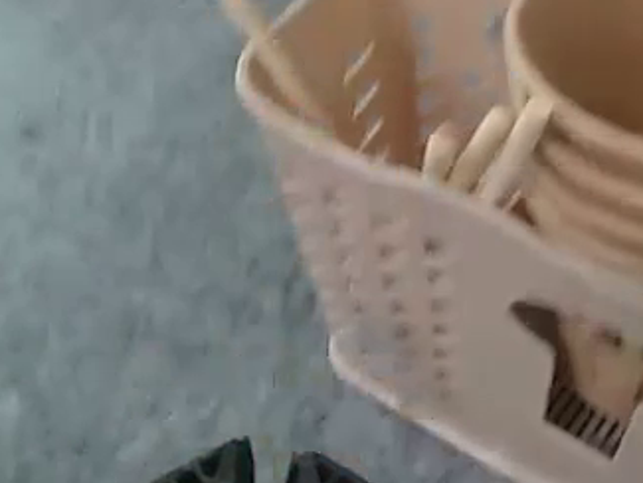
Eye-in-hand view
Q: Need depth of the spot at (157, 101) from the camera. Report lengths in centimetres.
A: 44 cm
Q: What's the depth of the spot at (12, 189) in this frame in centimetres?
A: 43 cm
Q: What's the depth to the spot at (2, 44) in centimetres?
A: 49 cm
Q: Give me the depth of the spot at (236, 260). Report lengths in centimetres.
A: 38 cm
